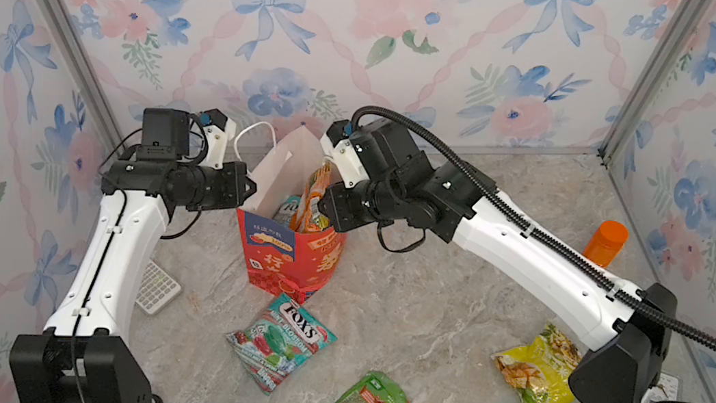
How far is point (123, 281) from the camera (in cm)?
49.3
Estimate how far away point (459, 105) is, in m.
1.17
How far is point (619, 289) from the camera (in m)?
0.49
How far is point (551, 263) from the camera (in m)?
0.50
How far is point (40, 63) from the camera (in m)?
0.95
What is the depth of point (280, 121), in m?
1.20
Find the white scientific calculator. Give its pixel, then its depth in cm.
(157, 287), 98.2 cm
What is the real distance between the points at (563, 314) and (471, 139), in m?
0.79
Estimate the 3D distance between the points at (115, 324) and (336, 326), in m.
0.54
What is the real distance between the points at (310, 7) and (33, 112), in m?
0.55
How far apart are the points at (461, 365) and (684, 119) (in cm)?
67.8
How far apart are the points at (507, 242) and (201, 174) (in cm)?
41.5
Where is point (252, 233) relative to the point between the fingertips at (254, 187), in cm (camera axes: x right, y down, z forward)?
0.0, 7.5, -1.2
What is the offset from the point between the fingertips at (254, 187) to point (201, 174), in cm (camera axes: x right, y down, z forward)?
-5.2, -1.4, -13.2
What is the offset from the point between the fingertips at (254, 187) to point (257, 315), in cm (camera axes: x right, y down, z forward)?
-1.3, 23.5, 11.9
